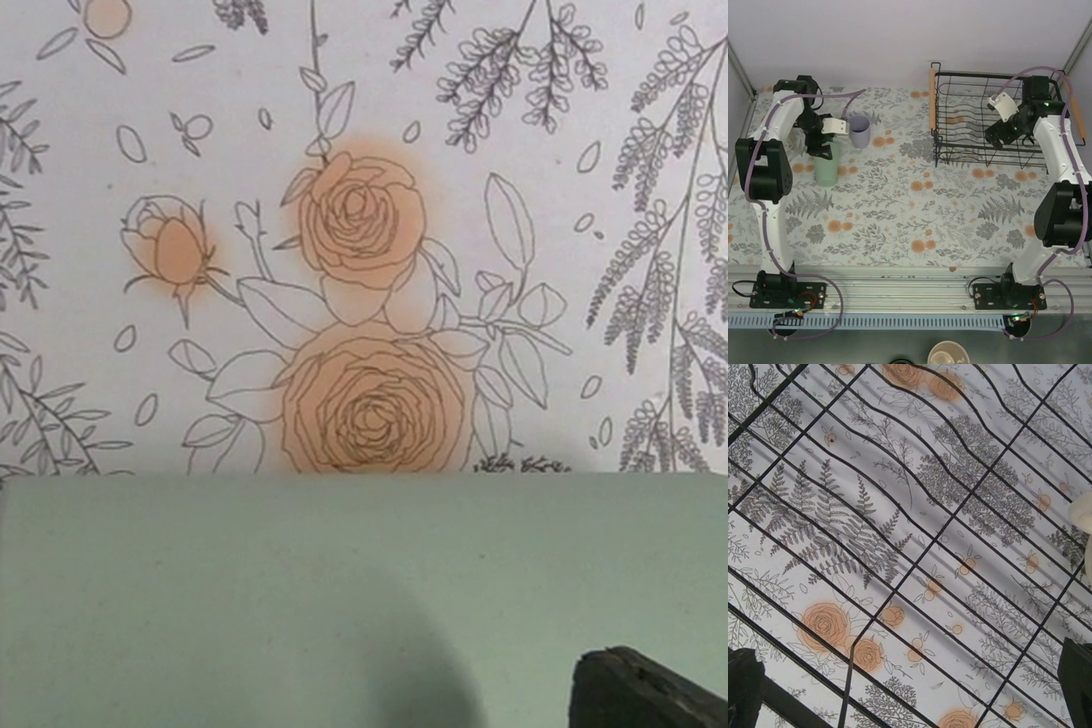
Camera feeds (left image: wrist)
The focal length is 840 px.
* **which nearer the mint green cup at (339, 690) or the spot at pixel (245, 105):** The mint green cup at (339, 690)
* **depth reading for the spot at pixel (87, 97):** 16.3 centimeters
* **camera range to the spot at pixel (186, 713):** 10.0 centimeters
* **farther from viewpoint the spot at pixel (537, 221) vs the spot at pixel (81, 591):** The spot at pixel (537, 221)
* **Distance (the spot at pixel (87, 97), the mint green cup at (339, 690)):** 12.2 centimeters
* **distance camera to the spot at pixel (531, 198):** 18.4 centimeters
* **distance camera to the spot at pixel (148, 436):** 17.2 centimeters
